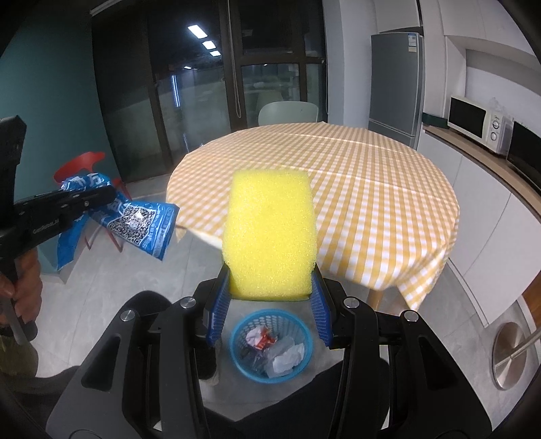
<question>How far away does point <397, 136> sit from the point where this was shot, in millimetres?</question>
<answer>The camera is 1227 millimetres from point <397, 136>.</answer>
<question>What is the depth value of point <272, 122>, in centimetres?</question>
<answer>It's about 139.5 centimetres away.</answer>
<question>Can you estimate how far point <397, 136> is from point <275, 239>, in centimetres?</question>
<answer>Just about 155.5 centimetres.</answer>
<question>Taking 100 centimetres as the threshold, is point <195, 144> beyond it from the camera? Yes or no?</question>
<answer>Yes</answer>
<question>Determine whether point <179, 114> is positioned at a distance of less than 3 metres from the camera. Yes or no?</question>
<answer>Yes</answer>
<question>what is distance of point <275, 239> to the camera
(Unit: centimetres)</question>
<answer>It's about 12.4 centimetres away.</answer>
